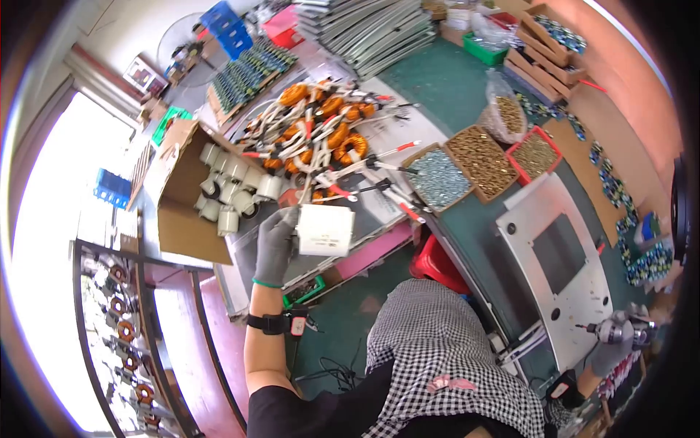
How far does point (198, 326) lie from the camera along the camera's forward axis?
38.26 inches

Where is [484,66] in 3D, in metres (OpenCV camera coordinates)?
(0.568, -0.589, 0.649)

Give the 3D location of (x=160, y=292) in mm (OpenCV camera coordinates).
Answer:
(-1339, 596, 1116)

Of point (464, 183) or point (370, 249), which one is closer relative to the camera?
point (464, 183)

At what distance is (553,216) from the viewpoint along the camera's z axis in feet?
1.128

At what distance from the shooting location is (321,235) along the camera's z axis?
31.5 centimetres

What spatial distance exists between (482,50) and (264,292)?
42.87 inches

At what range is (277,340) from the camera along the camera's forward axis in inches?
12.60

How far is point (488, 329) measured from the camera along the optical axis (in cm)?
50.2

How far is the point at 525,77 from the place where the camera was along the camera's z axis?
0.549 metres

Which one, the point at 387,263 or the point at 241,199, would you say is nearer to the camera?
the point at 241,199

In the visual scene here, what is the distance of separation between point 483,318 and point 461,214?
33.9 centimetres

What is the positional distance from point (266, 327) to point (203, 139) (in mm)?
760

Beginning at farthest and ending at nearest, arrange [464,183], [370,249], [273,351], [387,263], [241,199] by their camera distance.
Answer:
1. [387,263]
2. [370,249]
3. [241,199]
4. [464,183]
5. [273,351]

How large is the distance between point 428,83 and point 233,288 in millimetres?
1066

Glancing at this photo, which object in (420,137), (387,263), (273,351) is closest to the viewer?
(273,351)

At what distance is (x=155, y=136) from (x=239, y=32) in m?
1.679

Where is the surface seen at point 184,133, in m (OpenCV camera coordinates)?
(-0.536, -0.252, 0.568)

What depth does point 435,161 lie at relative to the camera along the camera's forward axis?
603 millimetres

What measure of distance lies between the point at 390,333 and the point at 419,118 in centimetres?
63.5

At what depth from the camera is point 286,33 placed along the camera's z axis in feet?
3.058

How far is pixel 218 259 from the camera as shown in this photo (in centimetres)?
66.0

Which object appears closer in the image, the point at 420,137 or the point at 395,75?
the point at 420,137
